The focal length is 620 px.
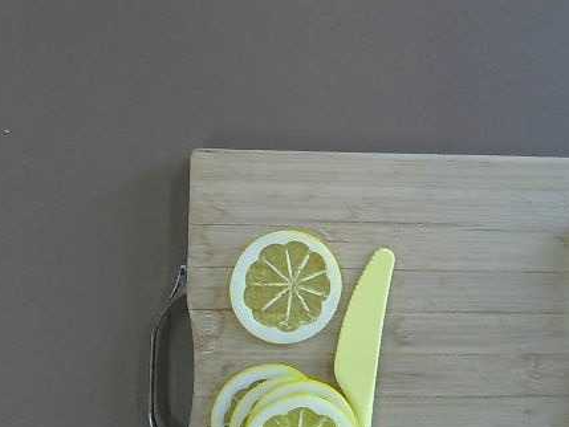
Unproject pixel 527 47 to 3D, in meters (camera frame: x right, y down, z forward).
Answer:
(0.143, -0.098, 0.362)

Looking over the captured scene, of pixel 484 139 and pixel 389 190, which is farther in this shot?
pixel 484 139

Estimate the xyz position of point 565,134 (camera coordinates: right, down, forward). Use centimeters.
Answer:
(16.4, -4.6, 36.3)

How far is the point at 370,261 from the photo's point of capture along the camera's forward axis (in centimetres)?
33.0

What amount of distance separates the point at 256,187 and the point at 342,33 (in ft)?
0.344

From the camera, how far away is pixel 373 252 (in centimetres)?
33.2

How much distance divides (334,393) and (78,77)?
21.7 cm

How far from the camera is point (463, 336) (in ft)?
1.103

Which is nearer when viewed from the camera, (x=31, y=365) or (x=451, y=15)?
(x=31, y=365)

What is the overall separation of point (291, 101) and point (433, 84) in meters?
0.083

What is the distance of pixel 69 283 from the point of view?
13.06 inches

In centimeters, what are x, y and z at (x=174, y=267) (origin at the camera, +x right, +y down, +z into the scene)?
(-6.0, 2.9, 33.8)

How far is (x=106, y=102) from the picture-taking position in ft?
1.100

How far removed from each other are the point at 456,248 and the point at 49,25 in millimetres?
255

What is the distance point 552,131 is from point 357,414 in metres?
0.196

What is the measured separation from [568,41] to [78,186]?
295mm

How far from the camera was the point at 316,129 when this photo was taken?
34.8 cm

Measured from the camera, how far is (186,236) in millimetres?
339

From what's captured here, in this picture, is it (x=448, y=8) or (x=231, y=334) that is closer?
(x=231, y=334)

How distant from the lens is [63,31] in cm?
33.3

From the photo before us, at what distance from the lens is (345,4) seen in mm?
351
